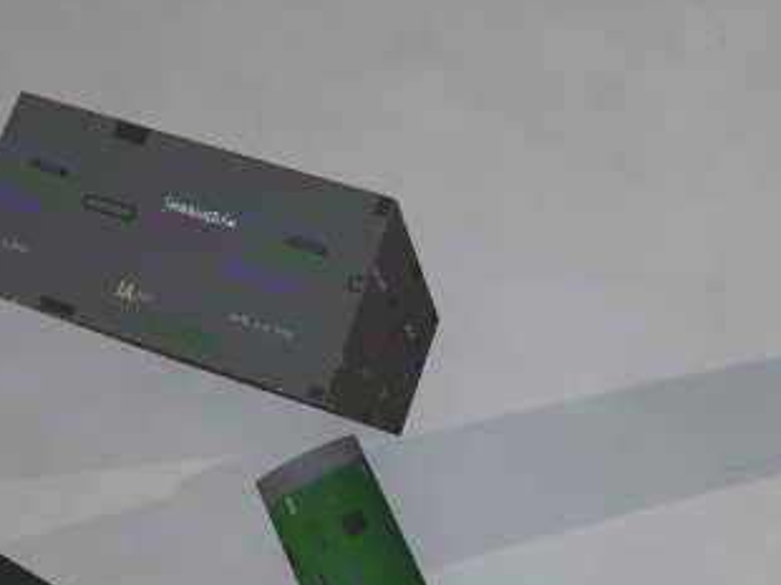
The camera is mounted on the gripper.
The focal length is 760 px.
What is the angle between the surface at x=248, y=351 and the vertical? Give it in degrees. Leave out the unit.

90

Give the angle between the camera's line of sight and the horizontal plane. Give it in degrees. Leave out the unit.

74

